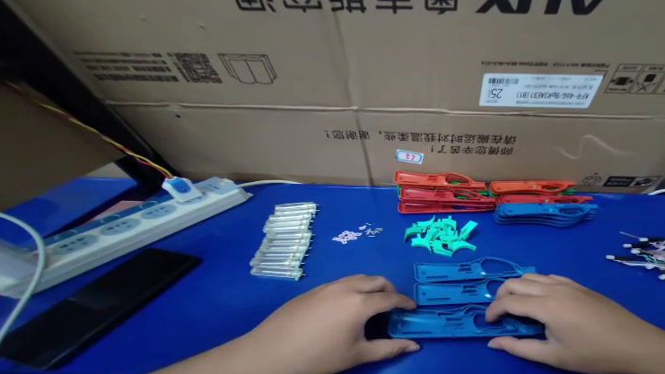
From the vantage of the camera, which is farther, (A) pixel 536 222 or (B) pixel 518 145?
(B) pixel 518 145

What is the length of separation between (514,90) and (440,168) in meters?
0.18

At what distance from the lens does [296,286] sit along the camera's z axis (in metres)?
0.35

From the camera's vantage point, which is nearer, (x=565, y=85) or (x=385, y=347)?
(x=385, y=347)

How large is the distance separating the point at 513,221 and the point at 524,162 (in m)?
0.14

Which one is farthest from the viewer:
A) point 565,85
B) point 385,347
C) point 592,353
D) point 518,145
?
point 518,145

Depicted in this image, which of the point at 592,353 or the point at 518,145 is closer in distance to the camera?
the point at 592,353

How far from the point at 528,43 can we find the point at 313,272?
42.7 centimetres

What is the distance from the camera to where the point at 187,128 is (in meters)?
0.57

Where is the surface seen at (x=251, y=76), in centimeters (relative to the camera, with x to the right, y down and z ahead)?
(-8.8, -17.6, 45.3)

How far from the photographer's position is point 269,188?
576mm

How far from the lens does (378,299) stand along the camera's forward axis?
23.3 cm

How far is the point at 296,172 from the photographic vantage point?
0.58 m

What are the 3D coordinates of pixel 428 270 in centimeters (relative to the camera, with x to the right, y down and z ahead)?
(10.9, 13.2, 32.1)

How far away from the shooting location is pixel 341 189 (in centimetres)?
54.2

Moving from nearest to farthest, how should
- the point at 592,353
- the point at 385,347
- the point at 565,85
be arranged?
1. the point at 592,353
2. the point at 385,347
3. the point at 565,85

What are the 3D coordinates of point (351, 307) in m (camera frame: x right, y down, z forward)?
(0.011, 0.123, 0.216)

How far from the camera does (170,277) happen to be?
407 mm

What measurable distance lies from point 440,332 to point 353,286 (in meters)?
0.10

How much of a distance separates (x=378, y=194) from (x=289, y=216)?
0.15 metres

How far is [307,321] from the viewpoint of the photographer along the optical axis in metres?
0.21

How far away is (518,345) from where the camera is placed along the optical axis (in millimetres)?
190

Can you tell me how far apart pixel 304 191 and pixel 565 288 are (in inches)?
17.63
